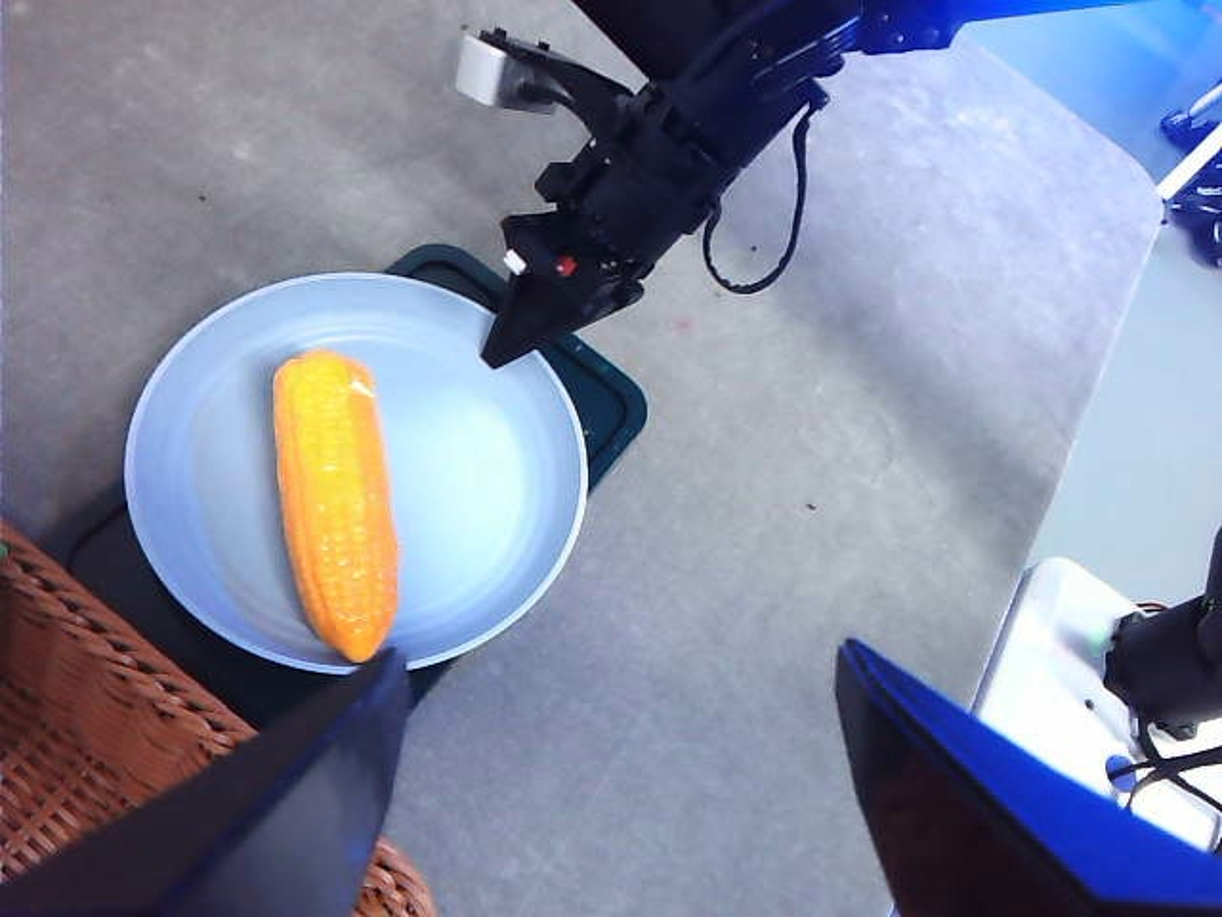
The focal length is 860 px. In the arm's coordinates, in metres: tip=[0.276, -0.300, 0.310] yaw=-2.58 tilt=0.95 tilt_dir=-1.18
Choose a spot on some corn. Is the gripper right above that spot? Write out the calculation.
Corn: at (333, 478)
Where the gripper would land: (463, 901)
Gap right in the image: about -0.079 m
Gap up in the image: about 0.161 m
Image right, in the arm's axes = (cos(yaw), sin(yaw)) = (cos(-2.58), sin(-2.58)) = (-0.846, -0.533)
Image up, in the arm's axes = (-sin(yaw), cos(yaw)) = (0.533, -0.846)
Move = gap right * image right + gap up * image up = -0.079 * (-0.846, -0.533) + 0.161 * (0.533, -0.846) = (0.153, -0.094) m
Target = tip + move = (0.276, -0.300) + (0.153, -0.094) = (0.429, -0.394) m
Length of the move = sqrt(0.153^2 + (-0.094)^2) = 0.180 m
Lined up (within 0.02 m)? 0.180 >= 0.02, so no
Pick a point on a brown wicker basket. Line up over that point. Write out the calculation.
Brown wicker basket: at (104, 721)
Where the gripper would land: (463, 901)
Gap right in the image: about -0.141 m
Gap up in the image: about 0.051 m
Image right, in the arm's axes = (cos(yaw), sin(yaw)) = (cos(-2.58), sin(-2.58)) = (-0.846, -0.533)
Image up, in the arm's axes = (-sin(yaw), cos(yaw)) = (0.533, -0.846)
Move = gap right * image right + gap up * image up = -0.141 * (-0.846, -0.533) + 0.051 * (0.533, -0.846) = (0.146, 0.032) m
Target = tip + move = (0.276, -0.300) + (0.146, 0.032) = (0.422, -0.268) m
Length of the move = sqrt(0.146^2 + 0.032^2) = 0.149 m
Lined up to begin with (within 0.02 m)? 0.149 >= 0.02, so no
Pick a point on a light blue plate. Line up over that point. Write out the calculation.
Light blue plate: at (485, 449)
Where the gripper would land: (463, 901)
Gap right in the image: about -0.012 m (as if seen from straight overhead; perspective puts the point's pixel right of the landing spot)
Gap up in the image: about 0.207 m
Image right, in the arm's axes = (cos(yaw), sin(yaw)) = (cos(-2.58), sin(-2.58)) = (-0.846, -0.533)
Image up, in the arm's axes = (-sin(yaw), cos(yaw)) = (0.533, -0.846)
Move = gap right * image right + gap up * image up = -0.012 * (-0.846, -0.533) + 0.207 * (0.533, -0.846) = (0.120, -0.169) m
Target = tip + move = (0.276, -0.300) + (0.120, -0.169) = (0.396, -0.469) m
Length of the move = sqrt(0.120^2 + (-0.169)^2) = 0.207 m
Lined up to begin with (within 0.02 m)? 0.207 >= 0.02, so no
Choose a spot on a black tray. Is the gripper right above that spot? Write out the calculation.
Black tray: at (100, 549)
Where the gripper would land: (463, 901)
Gap right in the image: about -0.172 m
Gap up in the image: about 0.131 m
Image right, in the arm's axes = (cos(yaw), sin(yaw)) = (cos(-2.58), sin(-2.58)) = (-0.846, -0.533)
Image up, in the arm's axes = (-sin(yaw), cos(yaw)) = (0.533, -0.846)
Move = gap right * image right + gap up * image up = -0.172 * (-0.846, -0.533) + 0.131 * (0.533, -0.846) = (0.215, -0.019) m
Target = tip + move = (0.276, -0.300) + (0.215, -0.019) = (0.491, -0.319) m
Length of the move = sqrt(0.215^2 + (-0.019)^2) = 0.216 m
Lined up (within 0.02 m)? 0.216 >= 0.02, so no
